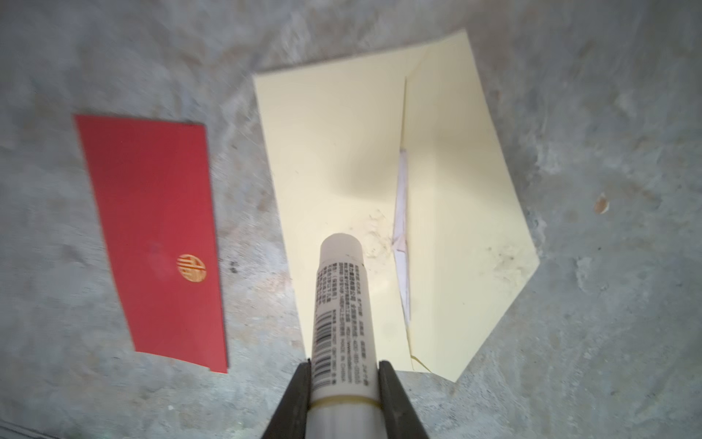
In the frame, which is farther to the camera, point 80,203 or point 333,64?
point 80,203

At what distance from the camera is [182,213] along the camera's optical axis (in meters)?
0.20

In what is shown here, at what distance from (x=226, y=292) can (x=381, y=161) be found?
172 mm

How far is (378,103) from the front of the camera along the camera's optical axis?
153 mm

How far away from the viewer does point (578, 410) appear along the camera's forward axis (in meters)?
0.20

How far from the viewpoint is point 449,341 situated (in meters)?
0.20

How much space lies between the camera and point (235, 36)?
0.16 metres

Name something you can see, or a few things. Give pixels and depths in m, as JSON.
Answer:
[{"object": "cream envelope", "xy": [323, 152], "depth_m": 0.168}, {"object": "glue stick", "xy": [339, 304], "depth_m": 0.096}, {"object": "red envelope", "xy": [151, 228], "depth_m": 0.213}]

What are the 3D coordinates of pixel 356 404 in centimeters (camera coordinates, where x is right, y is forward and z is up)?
(0.5, 6.8, -4.4)

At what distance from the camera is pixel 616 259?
0.512ft

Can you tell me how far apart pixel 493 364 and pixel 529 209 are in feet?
0.39

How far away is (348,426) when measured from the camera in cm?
6.3

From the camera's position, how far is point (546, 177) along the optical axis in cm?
14.9

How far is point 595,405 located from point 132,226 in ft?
1.33

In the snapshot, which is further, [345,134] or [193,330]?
[193,330]

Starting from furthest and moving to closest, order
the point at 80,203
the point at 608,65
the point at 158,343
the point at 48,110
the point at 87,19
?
the point at 158,343 > the point at 80,203 > the point at 48,110 > the point at 87,19 > the point at 608,65

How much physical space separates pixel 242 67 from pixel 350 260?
141mm

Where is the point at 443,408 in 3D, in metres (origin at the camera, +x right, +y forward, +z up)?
(0.094, 0.220, -0.144)
